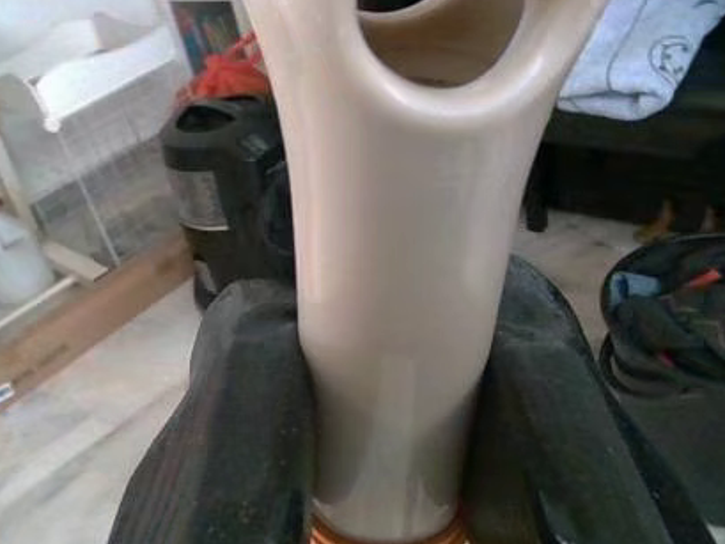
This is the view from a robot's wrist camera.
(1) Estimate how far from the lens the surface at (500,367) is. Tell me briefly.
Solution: Roughly 7.7 cm.
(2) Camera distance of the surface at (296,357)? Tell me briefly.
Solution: Estimated at 7.4 cm.
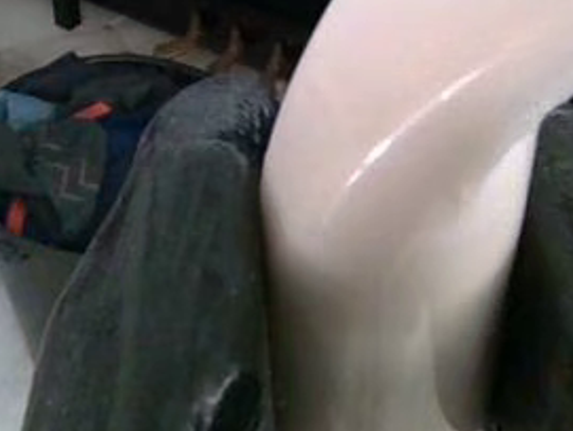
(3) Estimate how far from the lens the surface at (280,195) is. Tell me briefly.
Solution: Roughly 6.5 cm.
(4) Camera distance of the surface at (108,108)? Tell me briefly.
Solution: Estimated at 79.2 cm.
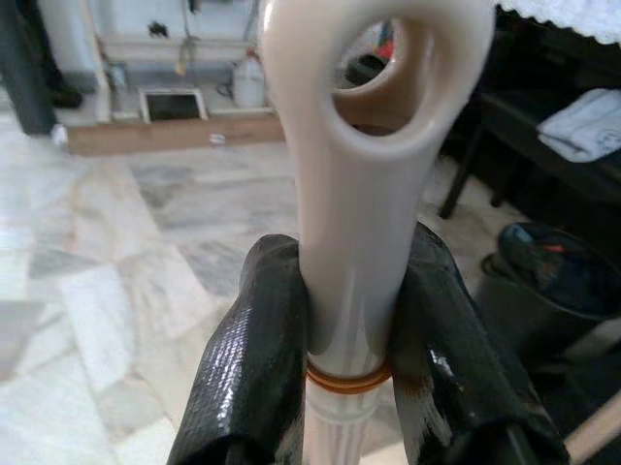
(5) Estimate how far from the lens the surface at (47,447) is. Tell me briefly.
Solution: Roughly 72.2 cm.
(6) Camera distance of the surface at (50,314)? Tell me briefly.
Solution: Estimated at 90.8 cm.
